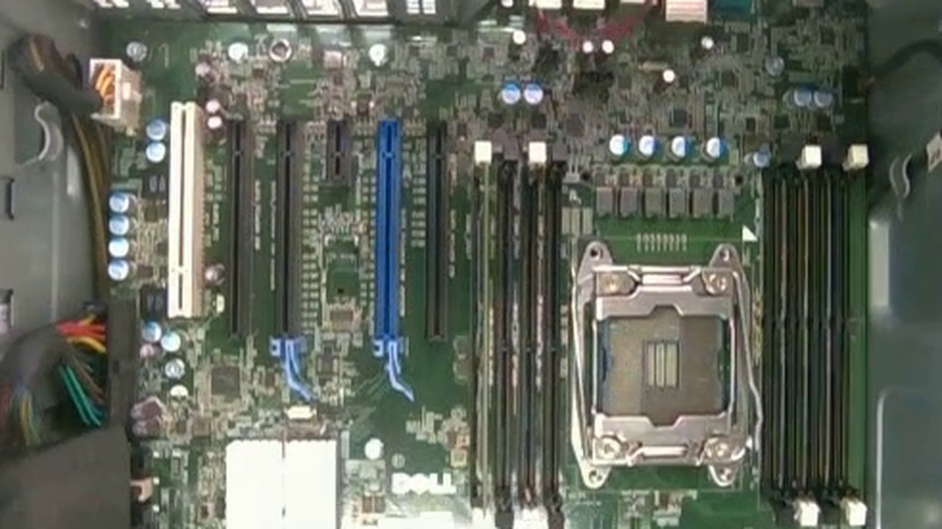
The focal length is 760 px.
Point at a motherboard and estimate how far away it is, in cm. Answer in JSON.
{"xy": [509, 282], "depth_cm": 32.1}
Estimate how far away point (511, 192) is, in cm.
32.1
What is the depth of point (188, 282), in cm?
30.3
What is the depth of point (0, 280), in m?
0.252
